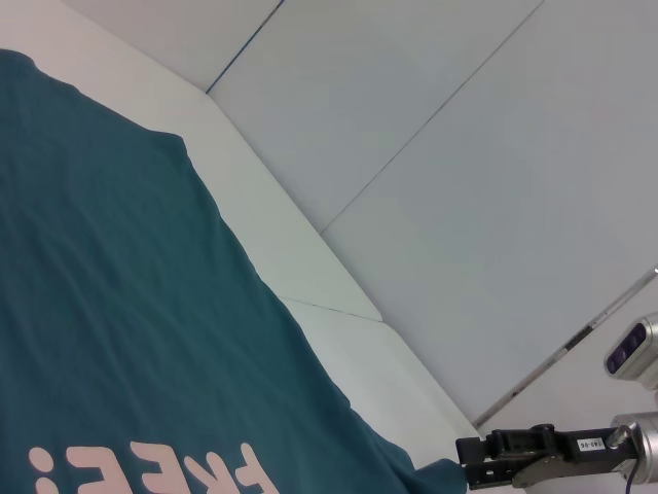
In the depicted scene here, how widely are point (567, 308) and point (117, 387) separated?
62.4 cm

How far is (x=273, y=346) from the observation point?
0.552 metres

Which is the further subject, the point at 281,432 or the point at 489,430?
the point at 489,430

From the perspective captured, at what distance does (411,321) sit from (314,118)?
0.376 m

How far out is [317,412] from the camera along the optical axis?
516mm

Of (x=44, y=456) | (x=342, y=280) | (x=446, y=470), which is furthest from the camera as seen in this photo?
(x=342, y=280)

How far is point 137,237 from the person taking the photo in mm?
521

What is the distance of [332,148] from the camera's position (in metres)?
1.018

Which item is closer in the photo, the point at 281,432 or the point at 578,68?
the point at 281,432

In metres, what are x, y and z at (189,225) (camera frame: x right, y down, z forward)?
(-0.131, -0.025, 0.620)

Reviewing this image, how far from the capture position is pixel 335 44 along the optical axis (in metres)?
1.029

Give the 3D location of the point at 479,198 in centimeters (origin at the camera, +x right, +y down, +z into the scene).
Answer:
(22.3, -7.5, 88.8)

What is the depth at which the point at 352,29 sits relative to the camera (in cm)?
101.5

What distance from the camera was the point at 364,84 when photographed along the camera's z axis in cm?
99.7

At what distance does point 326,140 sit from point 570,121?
0.372 m

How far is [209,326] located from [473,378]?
0.475 meters

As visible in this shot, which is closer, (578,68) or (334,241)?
(578,68)

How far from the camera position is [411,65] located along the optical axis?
3.139 ft

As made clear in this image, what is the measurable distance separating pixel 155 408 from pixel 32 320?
8.6cm

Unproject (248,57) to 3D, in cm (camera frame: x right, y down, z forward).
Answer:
(-13.1, -34.4, 111.5)

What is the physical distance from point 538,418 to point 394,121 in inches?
18.61

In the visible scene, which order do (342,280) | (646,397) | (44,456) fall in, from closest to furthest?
(44,456) → (646,397) → (342,280)

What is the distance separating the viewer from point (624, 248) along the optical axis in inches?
31.14
